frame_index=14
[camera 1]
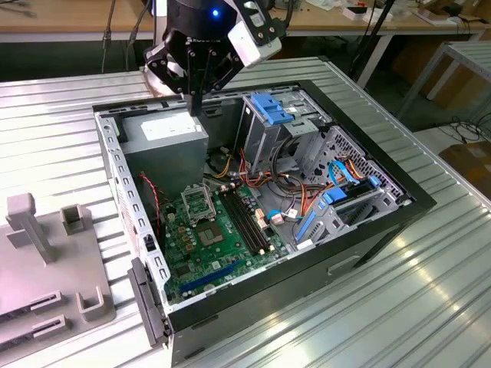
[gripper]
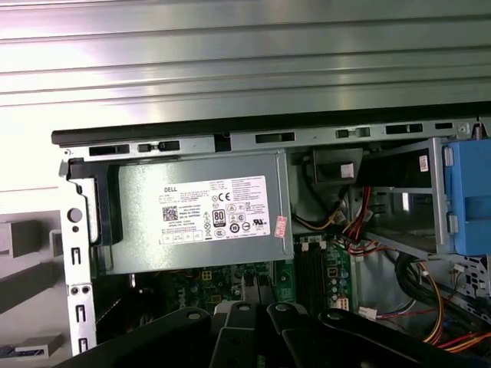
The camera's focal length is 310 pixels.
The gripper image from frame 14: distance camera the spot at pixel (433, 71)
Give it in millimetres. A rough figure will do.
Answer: about 375 mm
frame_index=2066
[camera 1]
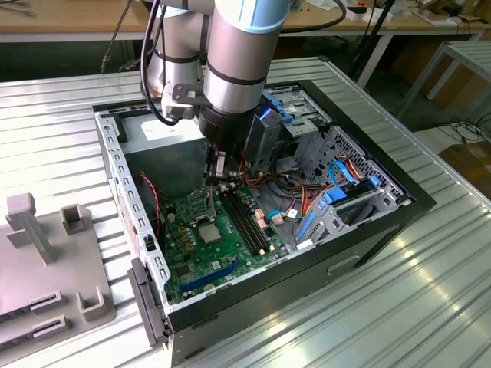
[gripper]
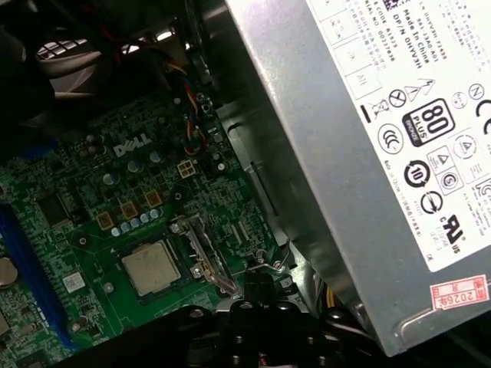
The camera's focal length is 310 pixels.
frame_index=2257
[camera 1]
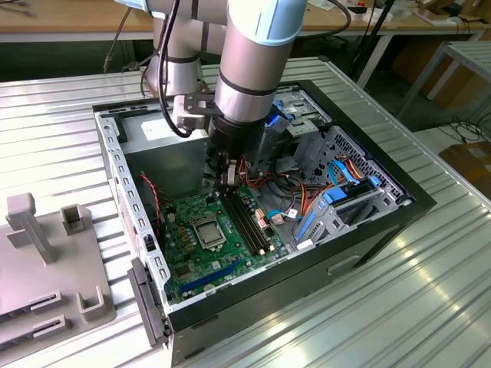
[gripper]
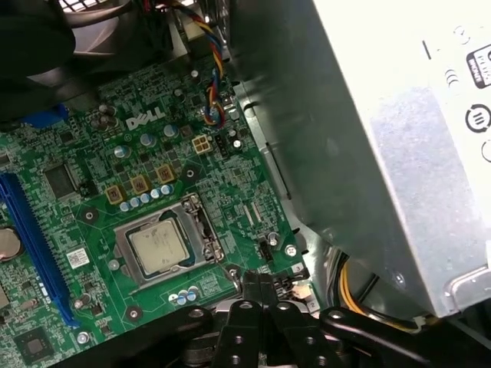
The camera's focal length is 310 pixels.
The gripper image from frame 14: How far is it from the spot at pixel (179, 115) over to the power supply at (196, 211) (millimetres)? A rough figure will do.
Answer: about 192 mm
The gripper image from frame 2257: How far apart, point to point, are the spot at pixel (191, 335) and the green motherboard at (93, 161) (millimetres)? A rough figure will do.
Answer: about 156 mm
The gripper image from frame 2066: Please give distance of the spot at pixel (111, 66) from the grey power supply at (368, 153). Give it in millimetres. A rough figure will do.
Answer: about 124 mm
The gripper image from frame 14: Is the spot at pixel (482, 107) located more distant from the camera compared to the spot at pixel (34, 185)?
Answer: no
